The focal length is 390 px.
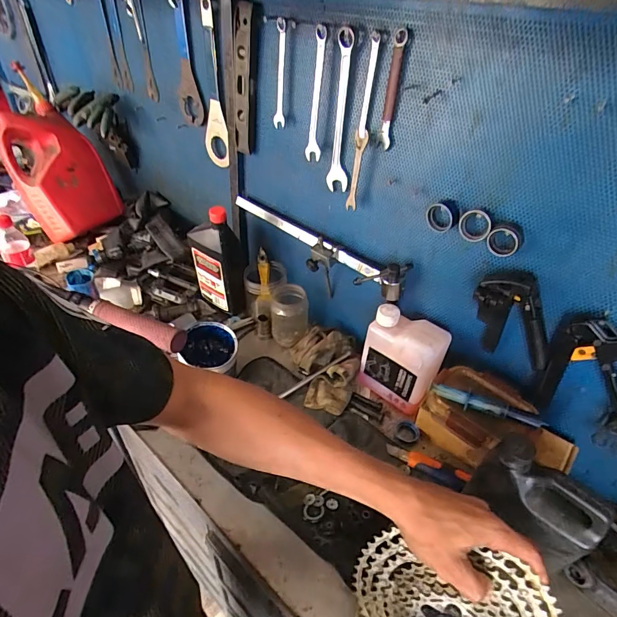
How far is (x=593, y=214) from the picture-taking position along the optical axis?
0.431 m

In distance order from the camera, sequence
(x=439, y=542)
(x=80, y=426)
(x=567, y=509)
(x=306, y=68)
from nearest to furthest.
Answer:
(x=80, y=426)
(x=439, y=542)
(x=567, y=509)
(x=306, y=68)

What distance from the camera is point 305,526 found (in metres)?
0.537

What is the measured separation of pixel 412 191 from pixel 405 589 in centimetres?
48.7

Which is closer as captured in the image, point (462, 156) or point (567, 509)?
point (567, 509)

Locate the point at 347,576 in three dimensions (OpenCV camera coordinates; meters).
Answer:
(0.051, 0.349, 0.494)

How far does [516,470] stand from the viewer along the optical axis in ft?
1.417

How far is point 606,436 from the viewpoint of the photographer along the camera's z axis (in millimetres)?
503

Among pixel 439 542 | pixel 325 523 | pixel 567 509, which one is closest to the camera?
pixel 439 542

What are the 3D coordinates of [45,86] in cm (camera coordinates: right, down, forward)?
(-79.0, -66.6, 118.8)

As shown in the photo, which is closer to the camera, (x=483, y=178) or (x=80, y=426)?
(x=80, y=426)

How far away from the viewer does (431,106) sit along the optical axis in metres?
0.494

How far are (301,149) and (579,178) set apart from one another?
0.395m

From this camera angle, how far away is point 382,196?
59.3cm

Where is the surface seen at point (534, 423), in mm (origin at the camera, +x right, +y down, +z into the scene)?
(298, 153, 505)

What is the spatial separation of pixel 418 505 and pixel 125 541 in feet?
0.810

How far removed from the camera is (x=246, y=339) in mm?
820

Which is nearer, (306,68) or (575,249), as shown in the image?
(575,249)

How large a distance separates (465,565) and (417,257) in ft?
1.326

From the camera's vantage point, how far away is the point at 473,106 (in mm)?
468

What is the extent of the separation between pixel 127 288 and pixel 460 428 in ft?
2.375

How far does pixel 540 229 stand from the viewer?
0.472 meters

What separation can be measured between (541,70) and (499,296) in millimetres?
253
